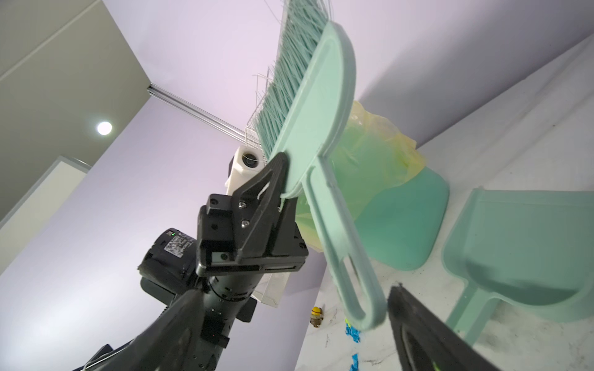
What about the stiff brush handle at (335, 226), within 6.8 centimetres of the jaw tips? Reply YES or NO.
YES

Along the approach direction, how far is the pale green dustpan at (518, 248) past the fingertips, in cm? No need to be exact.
~11 centimetres

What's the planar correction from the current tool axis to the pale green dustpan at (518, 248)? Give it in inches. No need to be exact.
right: 10 inches / down: 3 inches

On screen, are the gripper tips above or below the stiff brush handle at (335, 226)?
below

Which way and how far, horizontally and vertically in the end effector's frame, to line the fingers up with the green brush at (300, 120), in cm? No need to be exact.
right: 1 centimetre / up: 6 centimetres

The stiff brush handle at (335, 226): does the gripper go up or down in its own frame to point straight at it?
up

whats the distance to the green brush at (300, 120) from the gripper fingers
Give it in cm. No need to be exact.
~10 centimetres

